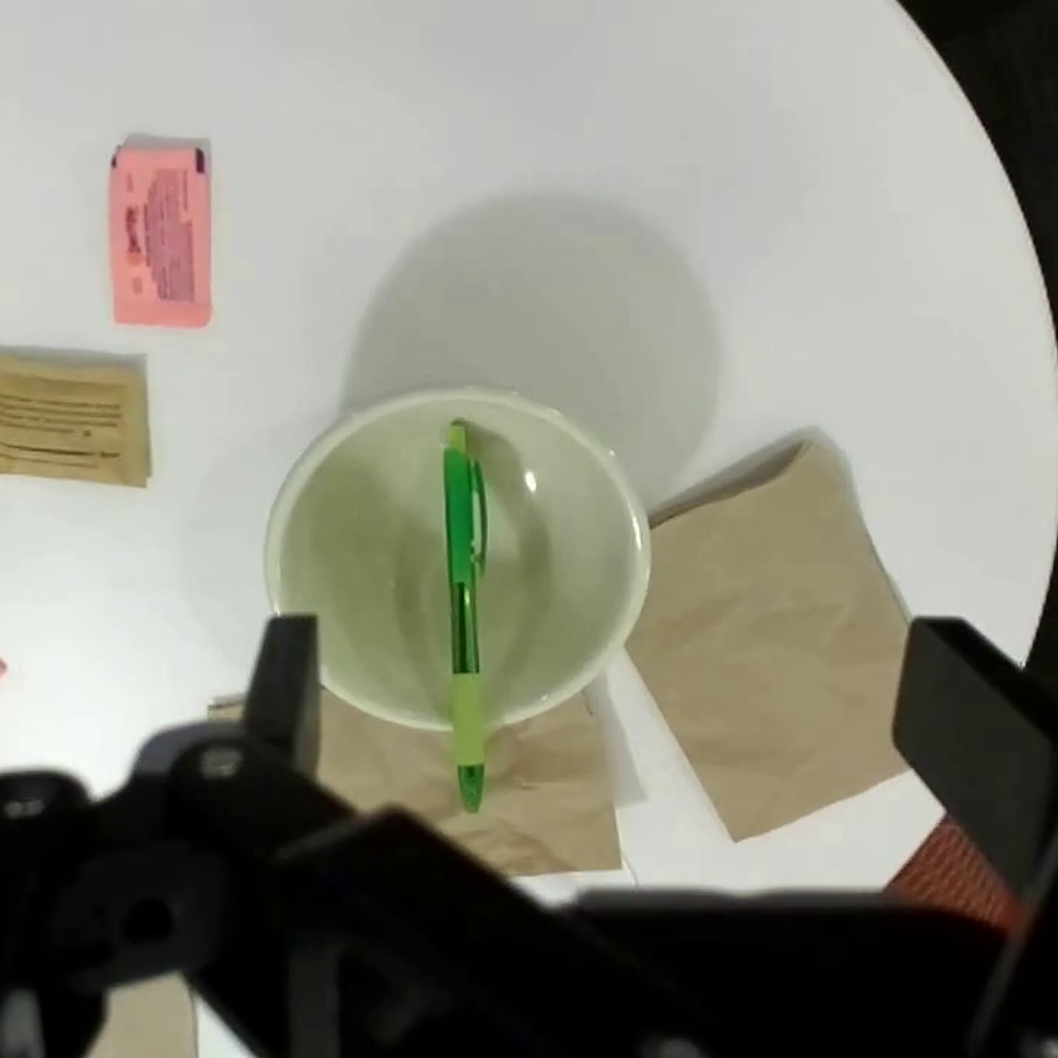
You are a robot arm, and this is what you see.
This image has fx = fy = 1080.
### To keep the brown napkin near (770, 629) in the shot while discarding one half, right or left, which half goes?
left

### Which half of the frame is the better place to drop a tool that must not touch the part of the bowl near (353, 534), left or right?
right

